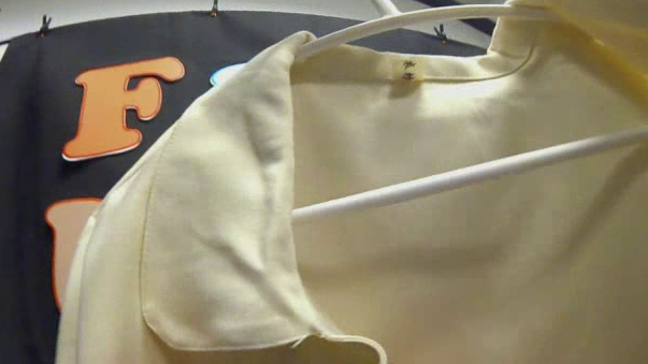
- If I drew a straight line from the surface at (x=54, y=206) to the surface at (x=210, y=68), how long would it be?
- Approx. 0.491 m.
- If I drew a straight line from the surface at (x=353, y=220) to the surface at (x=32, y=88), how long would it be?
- Approx. 0.910 m.
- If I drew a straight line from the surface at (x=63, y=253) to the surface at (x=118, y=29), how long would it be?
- Approx. 0.703 m.
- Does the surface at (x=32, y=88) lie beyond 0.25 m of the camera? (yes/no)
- Yes.
